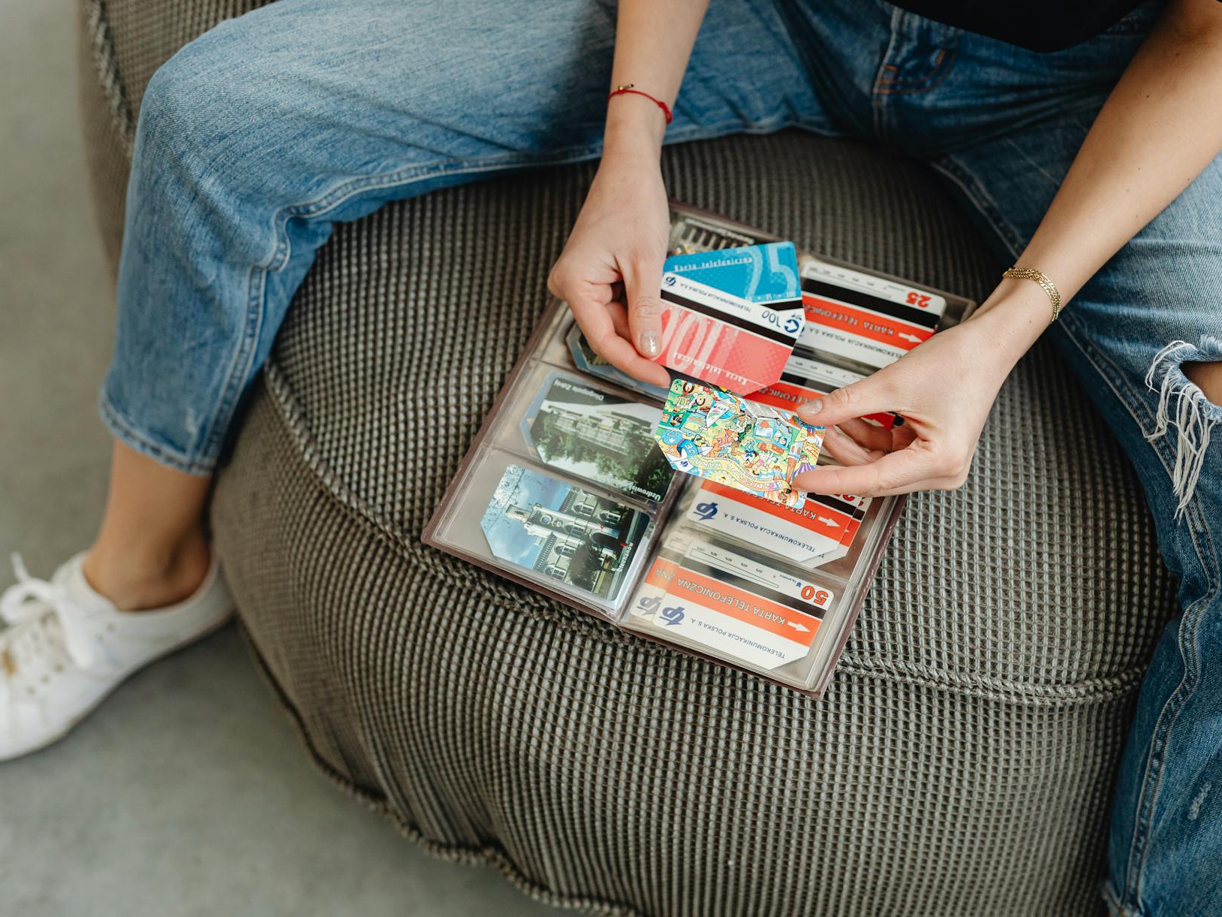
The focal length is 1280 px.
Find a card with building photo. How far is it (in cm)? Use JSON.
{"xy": [564, 532], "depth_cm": 61.1}
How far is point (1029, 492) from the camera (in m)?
0.630
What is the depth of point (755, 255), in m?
0.637
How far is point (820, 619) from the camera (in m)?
0.604
